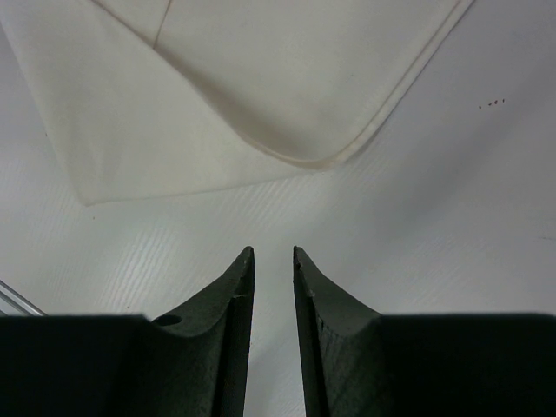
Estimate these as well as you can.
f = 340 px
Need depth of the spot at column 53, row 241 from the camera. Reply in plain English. 33.8 cm.
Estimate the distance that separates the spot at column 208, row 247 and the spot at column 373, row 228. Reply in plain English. Roughly 13.7 cm in a straight line.
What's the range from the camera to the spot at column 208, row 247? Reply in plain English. I'd say 29.0 cm.
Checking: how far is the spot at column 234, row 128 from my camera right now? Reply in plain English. That's 24.6 cm.
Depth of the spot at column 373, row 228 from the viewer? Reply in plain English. Approximately 24.6 cm.
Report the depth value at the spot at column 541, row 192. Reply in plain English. Approximately 20.9 cm.
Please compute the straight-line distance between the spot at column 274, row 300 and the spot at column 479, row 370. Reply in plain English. It's about 26.9 cm.
